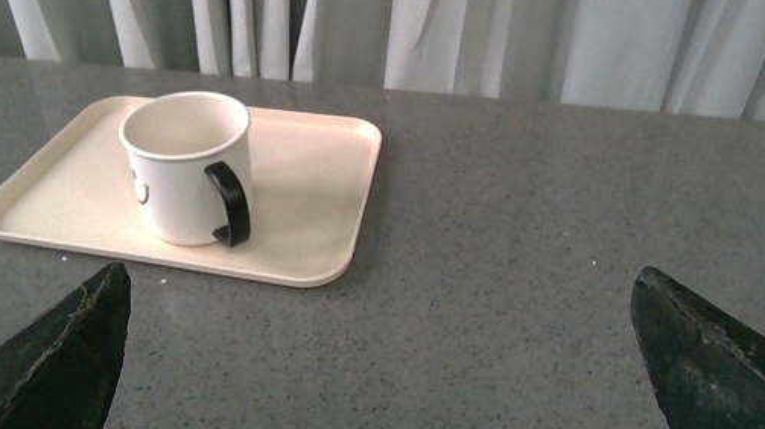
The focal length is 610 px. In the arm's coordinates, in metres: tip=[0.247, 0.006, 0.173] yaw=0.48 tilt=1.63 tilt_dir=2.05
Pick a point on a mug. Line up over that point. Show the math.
Mug: pixel (195, 184)
Where the gripper would land: below the picture
Gap right in the picture ~ -0.104 m
Gap up in the picture ~ 0.277 m
Picture right, in the arm's axes = (cos(yaw), sin(yaw)) = (cos(0.48), sin(0.48)) = (0.887, 0.462)
Picture up, in the arm's axes = (-sin(yaw), cos(yaw)) = (-0.462, 0.887)
Move = gap right * picture right + gap up * picture up = -0.104 * (0.887, 0.462) + 0.277 * (-0.462, 0.887) = (-0.220, 0.198) m
Goal = tip + move = (0.247, 0.006) + (-0.220, 0.198) = (0.027, 0.204) m
Distance to move = sqrt((-0.220)**2 + 0.198**2) = 0.296 m
Lined up already (within 0.02 m)? 0.296 >= 0.02, so no
